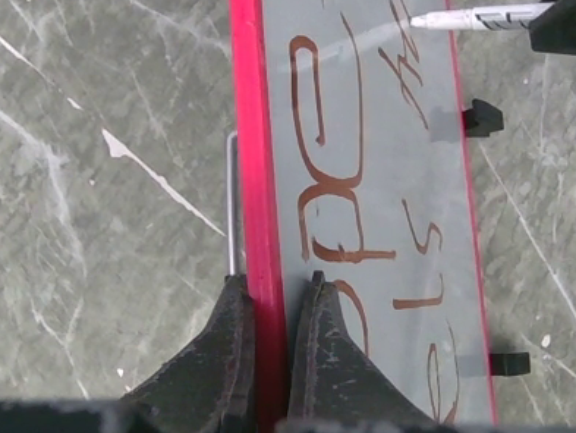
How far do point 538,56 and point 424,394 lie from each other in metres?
0.294

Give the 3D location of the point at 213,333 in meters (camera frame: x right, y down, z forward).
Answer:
(-0.012, 0.019, 0.104)

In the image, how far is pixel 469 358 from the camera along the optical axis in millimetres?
300

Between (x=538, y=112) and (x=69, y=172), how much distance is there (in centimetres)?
30.6

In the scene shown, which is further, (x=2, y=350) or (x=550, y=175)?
(x=550, y=175)

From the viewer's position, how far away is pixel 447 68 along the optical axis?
0.336m

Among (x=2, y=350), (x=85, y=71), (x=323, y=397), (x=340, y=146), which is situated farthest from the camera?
(x=85, y=71)

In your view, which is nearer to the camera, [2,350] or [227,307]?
[227,307]

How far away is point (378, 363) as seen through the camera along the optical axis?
0.583 feet

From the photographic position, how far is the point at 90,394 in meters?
0.377

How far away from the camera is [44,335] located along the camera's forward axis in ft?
1.247

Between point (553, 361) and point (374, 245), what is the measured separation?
10.32 inches

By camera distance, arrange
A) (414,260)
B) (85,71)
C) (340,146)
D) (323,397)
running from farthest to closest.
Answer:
(85,71), (414,260), (340,146), (323,397)

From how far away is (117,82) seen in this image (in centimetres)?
40.5

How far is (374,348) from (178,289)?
230mm

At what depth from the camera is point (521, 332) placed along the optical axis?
394 mm

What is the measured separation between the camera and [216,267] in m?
0.391

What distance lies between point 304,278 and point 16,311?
29.8cm

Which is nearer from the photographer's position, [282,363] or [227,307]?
[282,363]

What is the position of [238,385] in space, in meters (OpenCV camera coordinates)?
(-0.007, 0.023, 0.086)

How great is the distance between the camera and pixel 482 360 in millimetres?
334

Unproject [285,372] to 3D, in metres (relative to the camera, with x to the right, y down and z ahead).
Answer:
(0.000, 0.022, 0.091)

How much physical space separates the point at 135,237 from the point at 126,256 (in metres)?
0.013
